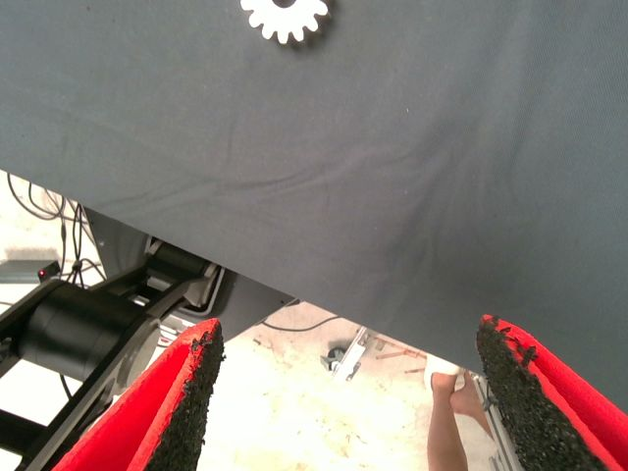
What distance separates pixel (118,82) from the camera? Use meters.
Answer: 0.259 m
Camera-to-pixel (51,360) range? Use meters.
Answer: 0.519 m
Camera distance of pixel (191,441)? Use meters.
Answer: 0.072 m
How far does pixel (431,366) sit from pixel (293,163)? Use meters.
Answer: 1.313 m
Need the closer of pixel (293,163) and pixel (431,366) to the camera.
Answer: pixel (293,163)
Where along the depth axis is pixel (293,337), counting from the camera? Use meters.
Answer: 1.455 m
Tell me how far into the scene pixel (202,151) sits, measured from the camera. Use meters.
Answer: 0.270 m
